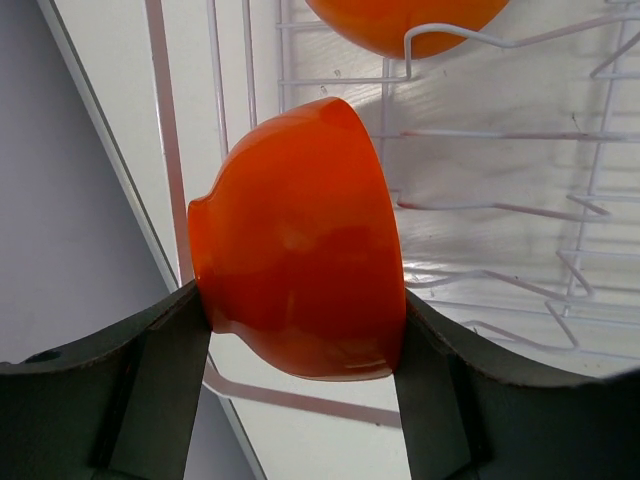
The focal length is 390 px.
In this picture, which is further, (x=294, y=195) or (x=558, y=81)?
(x=558, y=81)

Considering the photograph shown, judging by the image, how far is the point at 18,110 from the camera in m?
0.274

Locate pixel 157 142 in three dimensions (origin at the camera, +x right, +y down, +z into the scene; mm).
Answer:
(-119, -74, 287)

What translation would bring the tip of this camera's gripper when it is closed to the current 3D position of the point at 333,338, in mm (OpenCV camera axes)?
(10, 10, -37)

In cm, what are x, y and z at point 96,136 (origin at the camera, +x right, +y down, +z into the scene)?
(-18.7, -8.9, 32.6)

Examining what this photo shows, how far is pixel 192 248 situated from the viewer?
5.12 inches

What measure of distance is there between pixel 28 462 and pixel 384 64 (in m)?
0.234

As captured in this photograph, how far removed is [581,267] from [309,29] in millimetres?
220

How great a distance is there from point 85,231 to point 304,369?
0.255 metres

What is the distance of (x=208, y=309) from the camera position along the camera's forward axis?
12.9 cm

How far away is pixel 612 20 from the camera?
0.640 feet

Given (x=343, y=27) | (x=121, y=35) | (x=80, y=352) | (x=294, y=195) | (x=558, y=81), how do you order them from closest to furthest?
(x=80, y=352) → (x=294, y=195) → (x=343, y=27) → (x=558, y=81) → (x=121, y=35)

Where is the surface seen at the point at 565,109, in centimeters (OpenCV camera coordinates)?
(13.5, -7.3, 21.2)

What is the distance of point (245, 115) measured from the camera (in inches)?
10.34

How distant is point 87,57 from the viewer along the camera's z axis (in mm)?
278

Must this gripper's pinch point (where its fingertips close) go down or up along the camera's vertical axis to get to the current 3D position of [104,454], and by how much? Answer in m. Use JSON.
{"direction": "down", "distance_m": 0.022}

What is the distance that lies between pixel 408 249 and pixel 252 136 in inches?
6.31

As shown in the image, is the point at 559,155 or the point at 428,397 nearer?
the point at 428,397

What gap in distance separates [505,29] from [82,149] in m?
0.312

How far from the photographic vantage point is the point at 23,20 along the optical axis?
0.287 m

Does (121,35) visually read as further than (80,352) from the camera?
Yes

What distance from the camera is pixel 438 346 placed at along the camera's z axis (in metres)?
0.087

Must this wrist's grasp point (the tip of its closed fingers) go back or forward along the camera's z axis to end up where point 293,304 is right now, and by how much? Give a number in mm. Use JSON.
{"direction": "back", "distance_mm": 38}

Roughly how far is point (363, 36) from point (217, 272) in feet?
0.382

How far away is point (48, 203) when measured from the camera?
279 millimetres

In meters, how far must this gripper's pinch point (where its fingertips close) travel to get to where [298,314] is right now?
0.038

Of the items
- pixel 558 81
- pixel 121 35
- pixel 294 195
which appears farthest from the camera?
pixel 121 35
